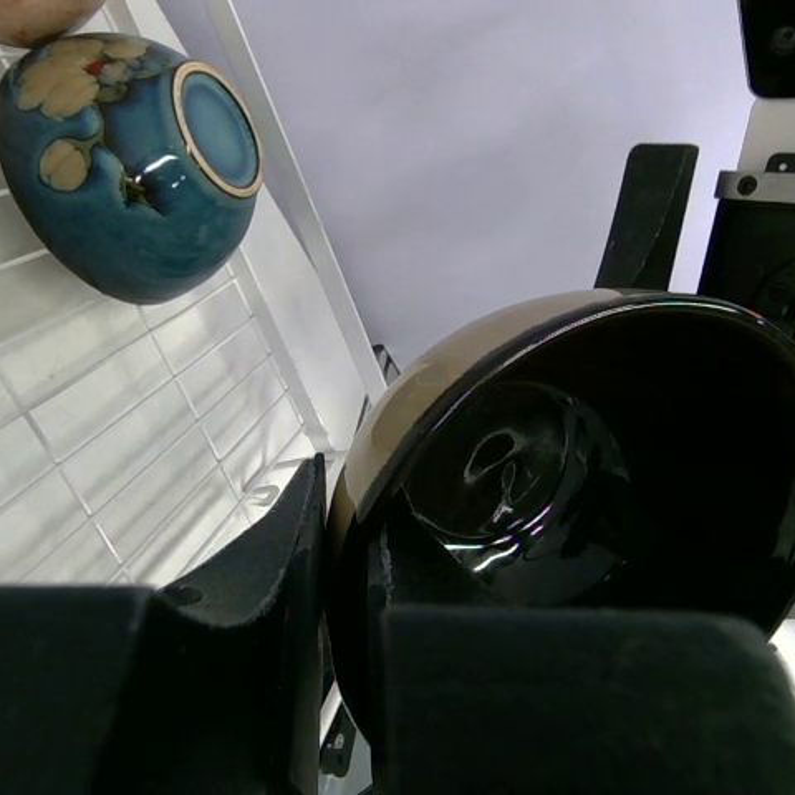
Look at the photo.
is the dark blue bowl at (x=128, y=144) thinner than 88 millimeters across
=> nope
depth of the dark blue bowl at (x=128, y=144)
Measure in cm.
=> 25.5 centimeters
